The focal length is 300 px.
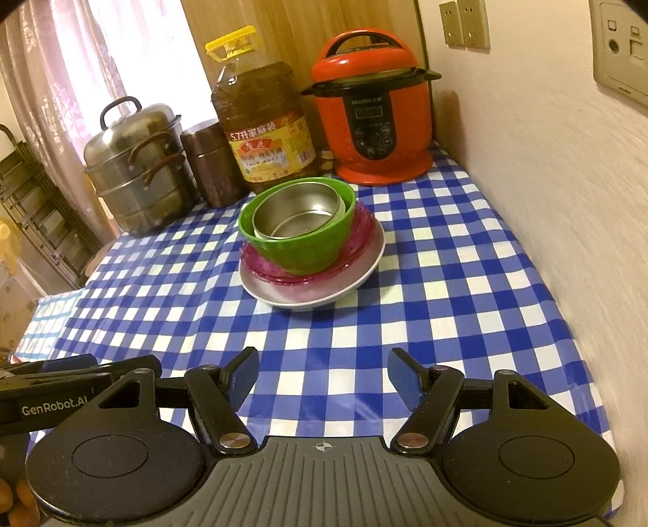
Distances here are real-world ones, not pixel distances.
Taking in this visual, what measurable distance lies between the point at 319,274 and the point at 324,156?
0.425 metres

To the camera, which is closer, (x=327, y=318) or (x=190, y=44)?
(x=327, y=318)

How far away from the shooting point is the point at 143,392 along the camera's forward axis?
0.070 meters

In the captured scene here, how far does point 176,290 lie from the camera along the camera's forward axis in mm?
488

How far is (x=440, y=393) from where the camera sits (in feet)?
0.250

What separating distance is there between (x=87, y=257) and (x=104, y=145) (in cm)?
201.8

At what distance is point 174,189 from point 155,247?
0.146 metres

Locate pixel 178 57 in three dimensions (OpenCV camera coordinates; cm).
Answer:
(-75.2, -116.7, 113.4)

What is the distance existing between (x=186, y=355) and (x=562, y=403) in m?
0.453

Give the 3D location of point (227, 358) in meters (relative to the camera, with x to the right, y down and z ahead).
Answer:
(-0.117, 0.096, 0.353)

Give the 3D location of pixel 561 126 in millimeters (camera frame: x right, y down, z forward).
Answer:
(248, -160, 211)

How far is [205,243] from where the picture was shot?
1.881 ft

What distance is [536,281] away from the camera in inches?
12.24

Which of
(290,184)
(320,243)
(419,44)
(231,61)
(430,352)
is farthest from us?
(419,44)

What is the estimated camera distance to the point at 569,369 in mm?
227

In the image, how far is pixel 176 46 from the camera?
1.087 meters

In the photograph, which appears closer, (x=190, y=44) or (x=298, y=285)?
(x=298, y=285)

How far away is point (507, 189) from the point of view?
0.386m

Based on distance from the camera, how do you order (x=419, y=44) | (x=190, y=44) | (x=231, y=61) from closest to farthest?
(x=231, y=61)
(x=419, y=44)
(x=190, y=44)

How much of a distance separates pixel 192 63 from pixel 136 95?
382 mm

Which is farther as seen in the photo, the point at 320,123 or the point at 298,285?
the point at 320,123

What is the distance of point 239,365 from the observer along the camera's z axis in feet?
0.347

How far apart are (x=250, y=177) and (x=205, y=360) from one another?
0.388 metres
